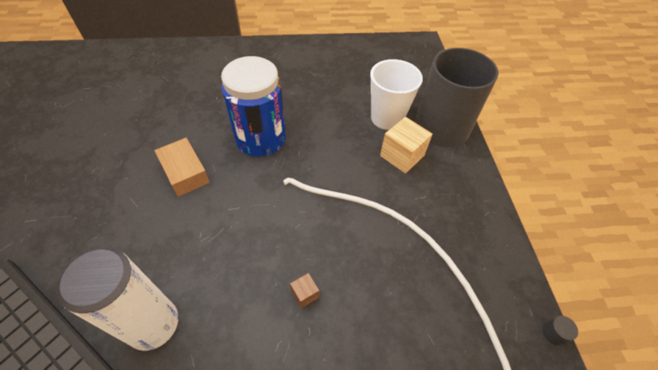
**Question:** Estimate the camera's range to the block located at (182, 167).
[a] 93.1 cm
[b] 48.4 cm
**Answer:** [b] 48.4 cm

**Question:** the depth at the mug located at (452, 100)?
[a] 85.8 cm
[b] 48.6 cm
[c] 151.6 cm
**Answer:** [b] 48.6 cm

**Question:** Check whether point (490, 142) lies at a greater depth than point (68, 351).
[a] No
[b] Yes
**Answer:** [b] Yes

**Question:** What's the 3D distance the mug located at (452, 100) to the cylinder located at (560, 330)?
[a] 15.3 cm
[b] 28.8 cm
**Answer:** [b] 28.8 cm

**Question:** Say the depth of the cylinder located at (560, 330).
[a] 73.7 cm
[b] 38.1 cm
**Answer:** [b] 38.1 cm

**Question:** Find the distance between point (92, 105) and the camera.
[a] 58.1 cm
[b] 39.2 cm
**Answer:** [a] 58.1 cm

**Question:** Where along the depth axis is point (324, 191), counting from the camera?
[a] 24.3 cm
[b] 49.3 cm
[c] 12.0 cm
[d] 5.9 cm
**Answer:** [b] 49.3 cm

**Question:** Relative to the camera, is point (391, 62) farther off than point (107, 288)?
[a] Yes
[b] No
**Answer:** [a] Yes

